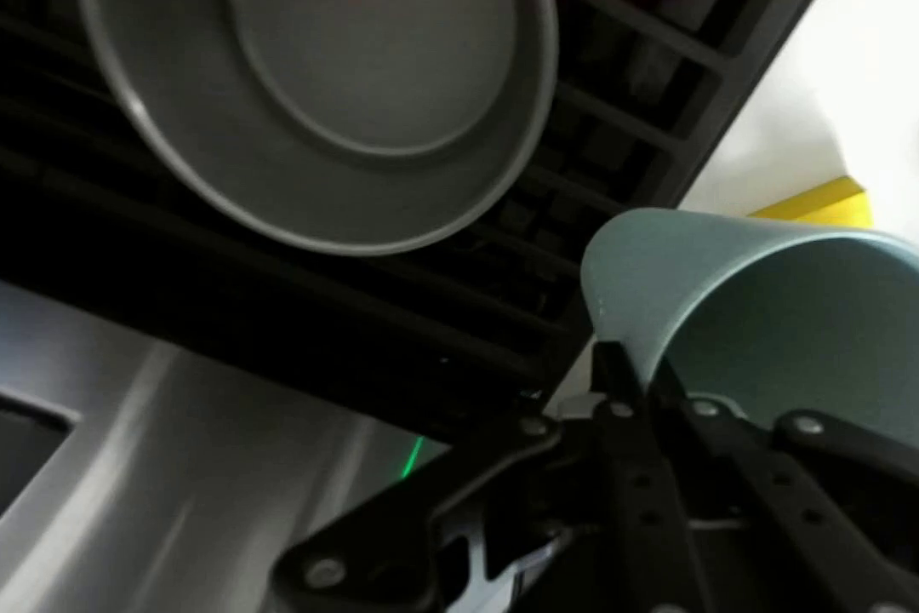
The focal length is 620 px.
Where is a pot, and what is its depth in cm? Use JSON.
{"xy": [375, 77], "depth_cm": 36.1}
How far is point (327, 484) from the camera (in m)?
0.387
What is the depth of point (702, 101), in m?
0.365
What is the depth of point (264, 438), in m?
0.379
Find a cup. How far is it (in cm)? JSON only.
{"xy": [826, 333], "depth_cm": 19.8}
